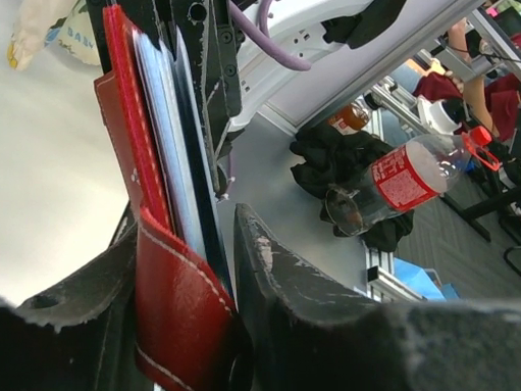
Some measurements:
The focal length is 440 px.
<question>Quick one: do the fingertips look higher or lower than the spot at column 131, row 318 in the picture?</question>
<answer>Higher</answer>
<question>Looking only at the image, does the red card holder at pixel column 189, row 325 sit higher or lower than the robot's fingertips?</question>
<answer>Lower</answer>
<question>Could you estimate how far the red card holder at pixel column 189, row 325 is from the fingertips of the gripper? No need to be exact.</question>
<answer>Approximately 7cm</answer>
